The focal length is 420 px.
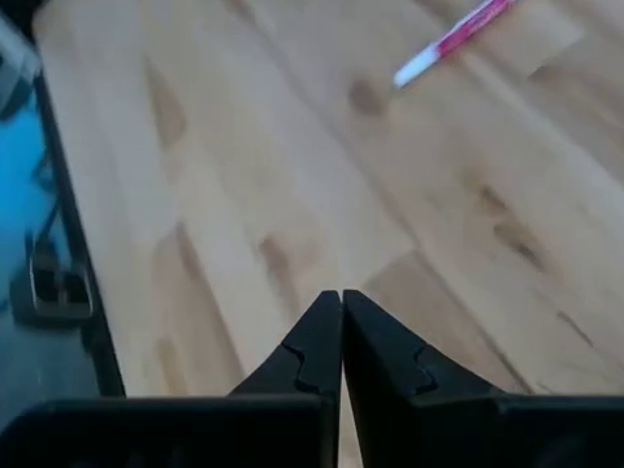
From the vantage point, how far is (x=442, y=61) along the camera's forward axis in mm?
257

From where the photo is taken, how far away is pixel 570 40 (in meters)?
0.227

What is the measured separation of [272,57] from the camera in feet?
1.053

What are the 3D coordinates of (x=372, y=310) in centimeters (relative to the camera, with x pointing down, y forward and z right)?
(1.6, 9.2, 1.3)

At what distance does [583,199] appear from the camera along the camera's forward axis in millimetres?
204

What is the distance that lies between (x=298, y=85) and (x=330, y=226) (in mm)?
113

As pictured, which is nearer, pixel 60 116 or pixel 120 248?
pixel 120 248

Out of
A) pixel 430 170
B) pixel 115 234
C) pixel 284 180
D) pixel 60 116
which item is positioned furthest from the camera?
pixel 60 116

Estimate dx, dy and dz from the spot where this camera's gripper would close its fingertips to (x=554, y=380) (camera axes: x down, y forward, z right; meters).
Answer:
(0.047, 0.080, 0.100)

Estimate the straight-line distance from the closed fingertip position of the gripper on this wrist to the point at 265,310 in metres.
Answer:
0.161

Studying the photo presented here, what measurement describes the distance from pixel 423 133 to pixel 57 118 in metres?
0.386

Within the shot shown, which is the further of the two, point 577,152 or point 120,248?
point 120,248

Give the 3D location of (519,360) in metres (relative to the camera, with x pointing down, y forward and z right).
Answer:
(0.059, 0.197, 0.096)

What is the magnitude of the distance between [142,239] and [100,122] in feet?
0.485

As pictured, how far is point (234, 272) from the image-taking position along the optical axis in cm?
28.2

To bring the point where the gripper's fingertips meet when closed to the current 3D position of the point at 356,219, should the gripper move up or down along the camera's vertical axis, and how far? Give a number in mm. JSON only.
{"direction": "up", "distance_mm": 27}

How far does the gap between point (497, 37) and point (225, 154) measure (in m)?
0.194

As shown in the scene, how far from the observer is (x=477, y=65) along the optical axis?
246 mm

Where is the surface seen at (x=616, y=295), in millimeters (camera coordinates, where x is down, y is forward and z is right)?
(27, 188, 135)

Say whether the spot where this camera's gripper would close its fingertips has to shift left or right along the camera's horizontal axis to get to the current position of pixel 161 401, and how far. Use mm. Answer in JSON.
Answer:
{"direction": "left", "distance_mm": 21}

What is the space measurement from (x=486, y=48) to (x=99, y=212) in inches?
12.70

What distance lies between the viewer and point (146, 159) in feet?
1.158

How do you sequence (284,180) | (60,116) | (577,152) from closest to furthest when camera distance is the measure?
(577,152) < (284,180) < (60,116)

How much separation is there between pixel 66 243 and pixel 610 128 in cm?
39.8

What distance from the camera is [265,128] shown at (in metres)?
0.304

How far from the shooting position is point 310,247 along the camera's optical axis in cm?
26.1
